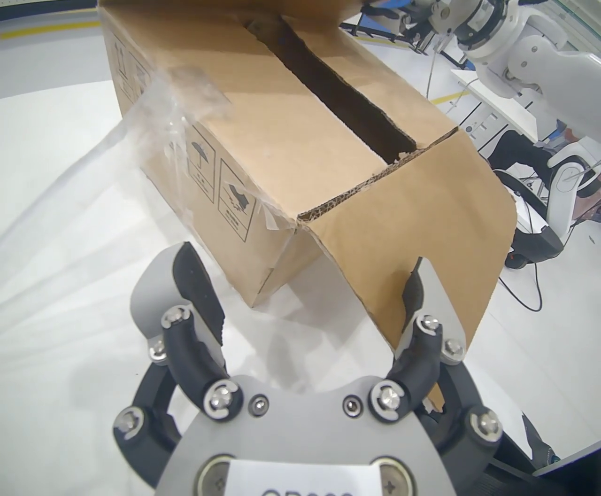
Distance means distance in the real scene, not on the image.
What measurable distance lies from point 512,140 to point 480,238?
2317mm

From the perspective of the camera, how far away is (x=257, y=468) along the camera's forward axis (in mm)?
45

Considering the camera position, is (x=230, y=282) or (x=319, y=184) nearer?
(x=319, y=184)

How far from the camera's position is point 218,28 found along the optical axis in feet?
0.551

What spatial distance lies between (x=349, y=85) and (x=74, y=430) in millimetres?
382

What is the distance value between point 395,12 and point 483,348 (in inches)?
59.04

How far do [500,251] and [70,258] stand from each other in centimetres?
39.9

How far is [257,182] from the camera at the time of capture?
0.113 metres

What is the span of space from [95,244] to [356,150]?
0.259 metres

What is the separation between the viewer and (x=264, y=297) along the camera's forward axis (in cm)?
22.5

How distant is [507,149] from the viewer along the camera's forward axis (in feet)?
5.772

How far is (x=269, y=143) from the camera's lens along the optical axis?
5.06 inches

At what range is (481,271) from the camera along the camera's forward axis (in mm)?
172

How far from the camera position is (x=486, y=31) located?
22.9 cm

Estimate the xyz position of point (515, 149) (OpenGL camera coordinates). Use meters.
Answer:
(1.706, 0.808, -1.708)

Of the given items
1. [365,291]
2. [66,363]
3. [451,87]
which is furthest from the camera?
[451,87]

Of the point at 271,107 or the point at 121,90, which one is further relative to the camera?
the point at 121,90

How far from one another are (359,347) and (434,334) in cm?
20.4

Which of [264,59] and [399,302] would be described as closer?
[399,302]

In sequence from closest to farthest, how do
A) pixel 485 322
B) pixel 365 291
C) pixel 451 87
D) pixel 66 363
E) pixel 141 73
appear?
pixel 365 291, pixel 141 73, pixel 66 363, pixel 485 322, pixel 451 87

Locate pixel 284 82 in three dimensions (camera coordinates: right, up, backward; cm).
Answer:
(-1.6, 12.3, -16.2)

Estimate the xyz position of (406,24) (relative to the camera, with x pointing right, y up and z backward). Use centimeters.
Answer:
(11.2, 25.0, -23.1)

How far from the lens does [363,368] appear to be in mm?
253
